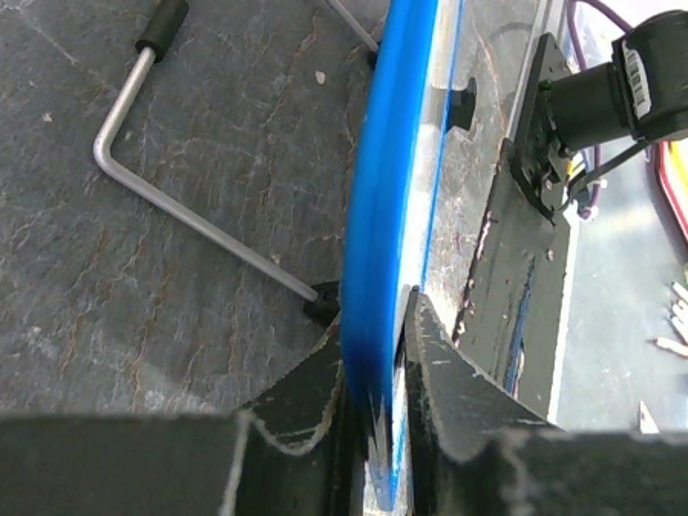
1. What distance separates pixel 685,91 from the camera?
39.0 cm
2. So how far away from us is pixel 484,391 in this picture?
8.9 cm
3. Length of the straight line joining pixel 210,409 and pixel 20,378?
6.1 cm
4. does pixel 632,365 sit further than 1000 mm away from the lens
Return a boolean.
false
